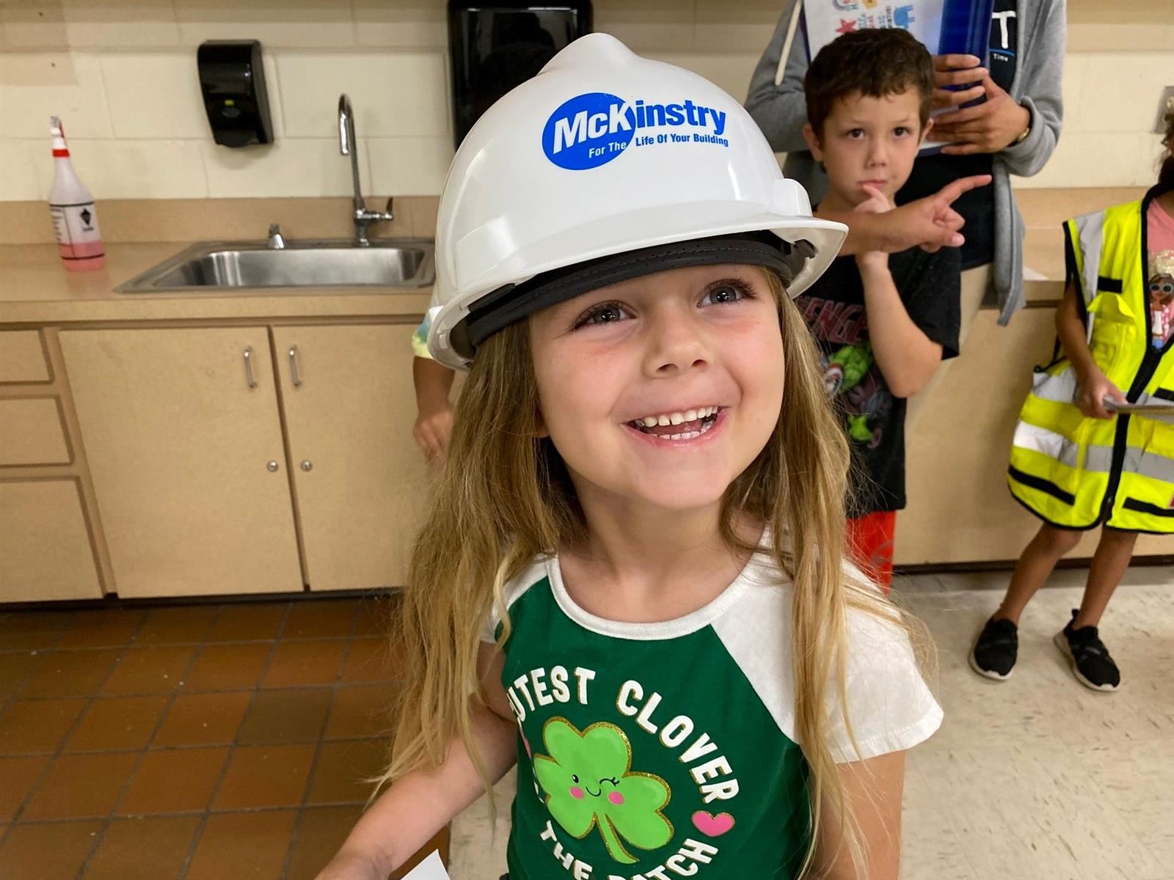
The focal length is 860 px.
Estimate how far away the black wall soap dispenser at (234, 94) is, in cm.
219.3
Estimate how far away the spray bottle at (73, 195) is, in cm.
215.0
